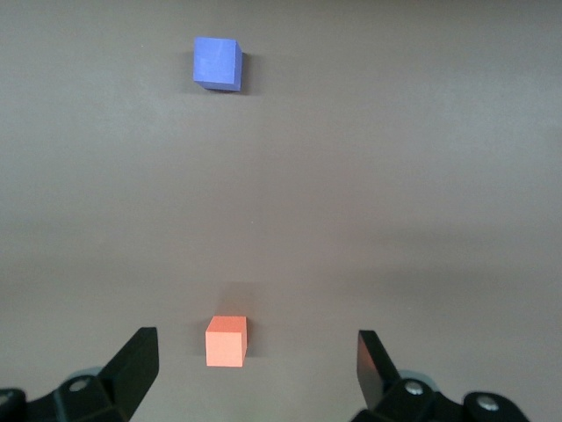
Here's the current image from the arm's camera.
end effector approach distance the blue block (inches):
13.8
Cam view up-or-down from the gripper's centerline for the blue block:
up
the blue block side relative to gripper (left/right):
left
